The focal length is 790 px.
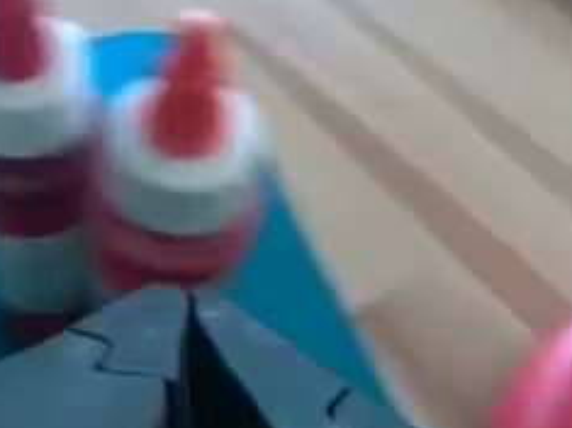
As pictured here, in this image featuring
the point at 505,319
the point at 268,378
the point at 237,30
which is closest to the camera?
the point at 268,378

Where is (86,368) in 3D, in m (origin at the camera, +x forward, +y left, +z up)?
(0.077, 0.020, -0.015)

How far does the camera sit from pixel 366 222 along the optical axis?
259 millimetres

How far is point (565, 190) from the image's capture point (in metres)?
0.280

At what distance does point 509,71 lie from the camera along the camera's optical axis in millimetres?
306

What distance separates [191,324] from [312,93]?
7.85 inches

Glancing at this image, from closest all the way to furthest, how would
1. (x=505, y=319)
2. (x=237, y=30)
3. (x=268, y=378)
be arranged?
(x=268, y=378) < (x=505, y=319) < (x=237, y=30)

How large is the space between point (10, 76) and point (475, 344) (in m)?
0.163

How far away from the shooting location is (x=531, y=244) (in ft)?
0.870

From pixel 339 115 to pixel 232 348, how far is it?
7.96 inches

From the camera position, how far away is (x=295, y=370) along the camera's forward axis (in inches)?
3.20

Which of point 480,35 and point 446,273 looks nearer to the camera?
point 446,273

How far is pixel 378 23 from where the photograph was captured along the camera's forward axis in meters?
0.310

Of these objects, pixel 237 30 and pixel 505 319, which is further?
pixel 237 30

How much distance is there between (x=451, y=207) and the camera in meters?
0.268

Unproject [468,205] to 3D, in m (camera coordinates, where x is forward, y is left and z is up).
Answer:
(0.269, -0.056, 0.003)

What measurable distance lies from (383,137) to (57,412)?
22.3 cm

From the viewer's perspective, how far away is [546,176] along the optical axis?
281 millimetres

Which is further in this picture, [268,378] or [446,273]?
[446,273]

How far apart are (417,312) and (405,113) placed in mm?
76

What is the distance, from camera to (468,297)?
250mm

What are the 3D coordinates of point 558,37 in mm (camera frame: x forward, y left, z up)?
(321, -99, 67)

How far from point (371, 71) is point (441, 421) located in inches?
4.98
